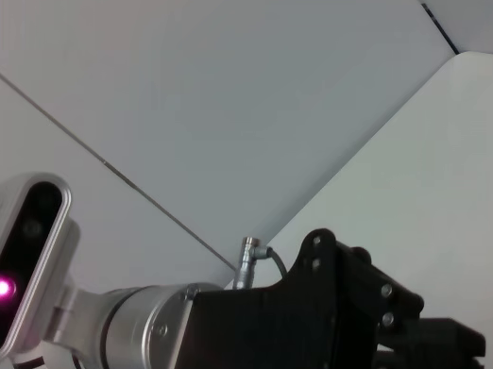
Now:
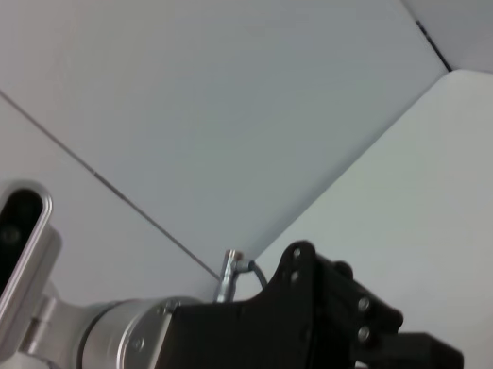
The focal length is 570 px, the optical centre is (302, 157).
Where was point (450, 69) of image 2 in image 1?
[457, 51]
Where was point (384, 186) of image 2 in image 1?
[393, 171]
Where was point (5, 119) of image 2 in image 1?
[15, 111]
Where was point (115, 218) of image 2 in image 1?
[127, 207]
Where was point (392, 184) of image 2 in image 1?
[401, 169]
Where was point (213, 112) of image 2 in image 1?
[221, 100]
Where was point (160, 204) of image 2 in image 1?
[170, 192]
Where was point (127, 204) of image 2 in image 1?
[139, 193]
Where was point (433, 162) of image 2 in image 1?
[442, 147]
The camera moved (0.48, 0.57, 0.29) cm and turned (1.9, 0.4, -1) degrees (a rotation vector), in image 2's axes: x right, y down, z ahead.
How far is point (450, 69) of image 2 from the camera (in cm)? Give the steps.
Same point in image 1: (457, 51)
Lens distortion: small
Corrected for the turn = (457, 51) rotated by (-1.9, -0.4, 1) degrees = (454, 73)
Parallax in x = 454 - 450 = 4 px, too small to triangulate
Estimated depth ~ 76.5 cm
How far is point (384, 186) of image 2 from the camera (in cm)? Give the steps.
Same point in image 1: (393, 171)
Lens distortion: small
Corrected for the turn = (393, 171) rotated by (-1.9, -0.4, 1) degrees = (389, 191)
Parallax in x = 389 - 384 = 5 px, too small to triangulate
Estimated depth ~ 63.9 cm
